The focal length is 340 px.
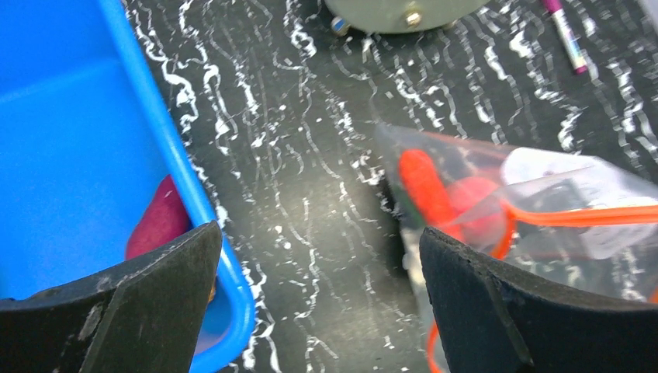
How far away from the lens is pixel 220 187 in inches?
15.67

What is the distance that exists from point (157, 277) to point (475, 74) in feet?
1.606

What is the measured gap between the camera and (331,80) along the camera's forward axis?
0.439m

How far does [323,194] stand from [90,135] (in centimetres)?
28.2

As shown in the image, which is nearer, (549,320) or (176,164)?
(549,320)

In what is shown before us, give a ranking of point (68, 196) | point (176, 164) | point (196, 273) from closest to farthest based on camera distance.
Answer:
point (196, 273)
point (176, 164)
point (68, 196)

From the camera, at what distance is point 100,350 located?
0.071 meters

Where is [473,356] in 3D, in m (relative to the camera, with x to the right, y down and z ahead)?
(0.042, 0.047, 0.094)

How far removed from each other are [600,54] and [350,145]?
0.415 meters

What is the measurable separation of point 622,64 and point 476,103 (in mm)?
253

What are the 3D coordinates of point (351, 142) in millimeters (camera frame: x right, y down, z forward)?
(37, -60, 427)

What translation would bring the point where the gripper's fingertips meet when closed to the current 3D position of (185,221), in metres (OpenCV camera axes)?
(-0.143, 0.015, 0.204)

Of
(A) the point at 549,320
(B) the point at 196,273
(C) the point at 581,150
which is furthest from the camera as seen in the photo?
(C) the point at 581,150

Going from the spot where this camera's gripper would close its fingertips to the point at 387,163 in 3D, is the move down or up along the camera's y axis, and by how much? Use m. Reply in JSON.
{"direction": "up", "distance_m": 0.052}

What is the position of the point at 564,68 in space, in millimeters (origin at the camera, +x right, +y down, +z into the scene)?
(353, -177, 484)

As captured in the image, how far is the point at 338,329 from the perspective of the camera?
0.384m

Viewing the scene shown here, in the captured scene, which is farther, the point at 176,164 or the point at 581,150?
the point at 581,150

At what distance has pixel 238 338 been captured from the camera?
10.07 inches

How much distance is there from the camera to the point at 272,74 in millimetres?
432

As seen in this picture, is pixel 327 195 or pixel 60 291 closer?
pixel 60 291

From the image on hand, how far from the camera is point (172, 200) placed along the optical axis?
1.151 feet

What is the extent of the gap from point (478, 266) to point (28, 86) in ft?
1.662

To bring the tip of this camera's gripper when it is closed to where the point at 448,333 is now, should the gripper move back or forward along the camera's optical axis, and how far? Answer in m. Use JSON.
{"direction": "back", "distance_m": 0.037}

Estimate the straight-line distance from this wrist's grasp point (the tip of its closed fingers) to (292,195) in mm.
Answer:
260

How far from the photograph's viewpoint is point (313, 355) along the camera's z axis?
1.234 ft

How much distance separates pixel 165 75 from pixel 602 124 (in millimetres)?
602

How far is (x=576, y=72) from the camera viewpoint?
48.5 centimetres
